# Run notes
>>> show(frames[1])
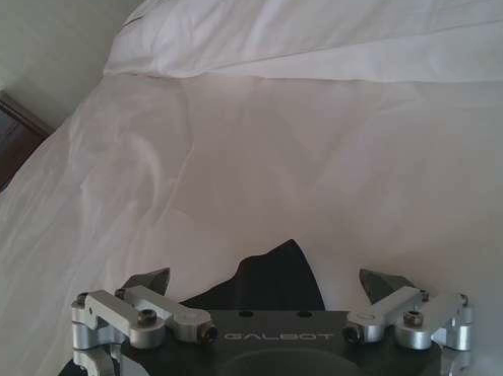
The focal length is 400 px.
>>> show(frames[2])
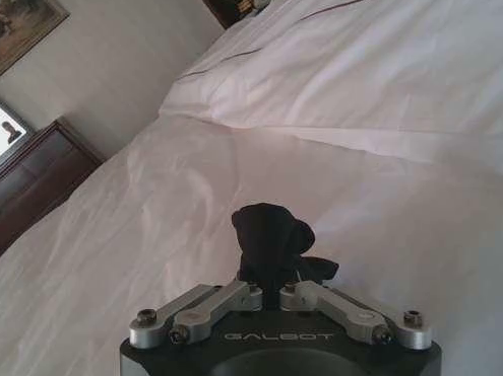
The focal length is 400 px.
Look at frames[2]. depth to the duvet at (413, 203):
33.4 centimetres
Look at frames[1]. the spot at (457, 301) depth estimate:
14.1 centimetres
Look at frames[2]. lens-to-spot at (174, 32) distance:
330.7 centimetres
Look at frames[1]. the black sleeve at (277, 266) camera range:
23.8 centimetres
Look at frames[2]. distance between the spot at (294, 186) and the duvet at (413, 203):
15.7 centimetres
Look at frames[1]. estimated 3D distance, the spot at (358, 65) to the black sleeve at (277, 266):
15.5 centimetres
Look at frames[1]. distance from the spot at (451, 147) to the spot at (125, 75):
100.0 centimetres
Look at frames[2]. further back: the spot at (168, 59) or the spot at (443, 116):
The spot at (168, 59)
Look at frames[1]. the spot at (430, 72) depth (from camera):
23.1 centimetres
